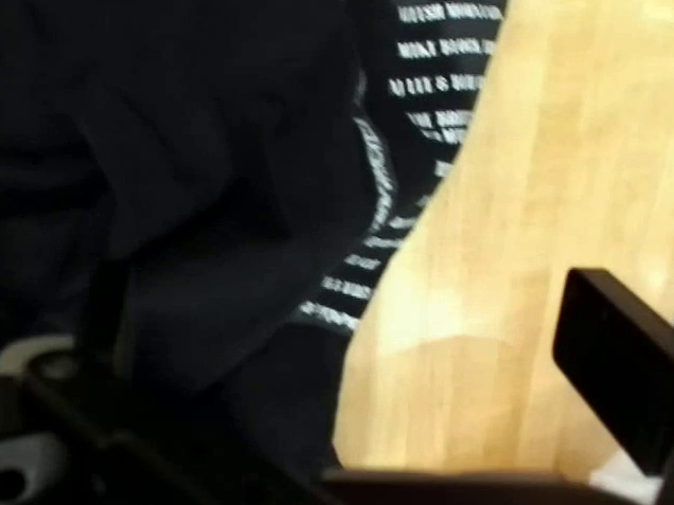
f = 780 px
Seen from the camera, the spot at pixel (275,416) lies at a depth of 38.6 centimetres.
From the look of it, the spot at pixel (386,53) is 33.6 centimetres from the camera.
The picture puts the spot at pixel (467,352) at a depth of 46.7 centimetres.
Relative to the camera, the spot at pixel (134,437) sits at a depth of 9.0 centimetres.
